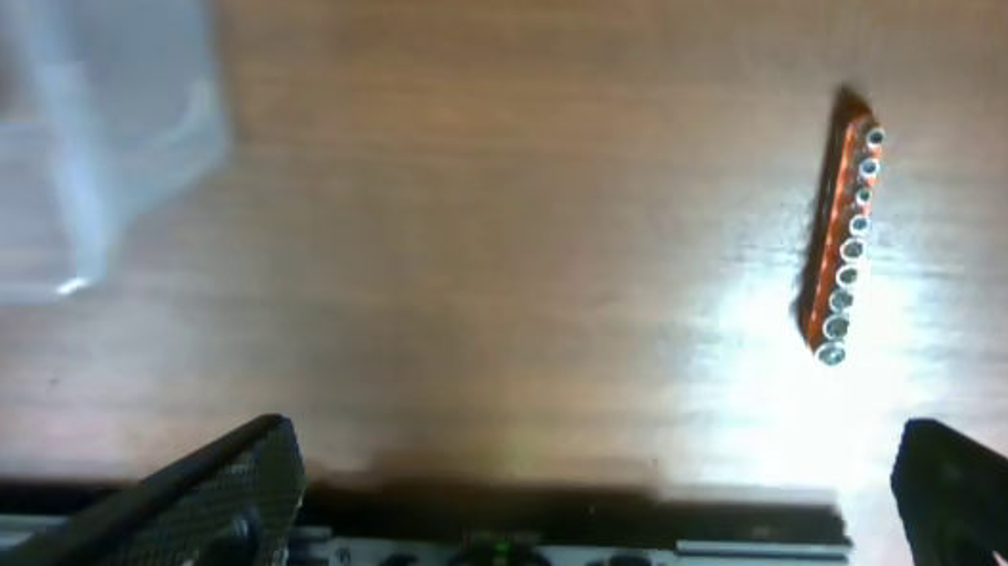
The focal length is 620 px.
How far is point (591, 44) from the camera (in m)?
0.256
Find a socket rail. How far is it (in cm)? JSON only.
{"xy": [842, 234], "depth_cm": 27.8}
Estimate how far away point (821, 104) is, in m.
0.264
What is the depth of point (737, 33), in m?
0.253
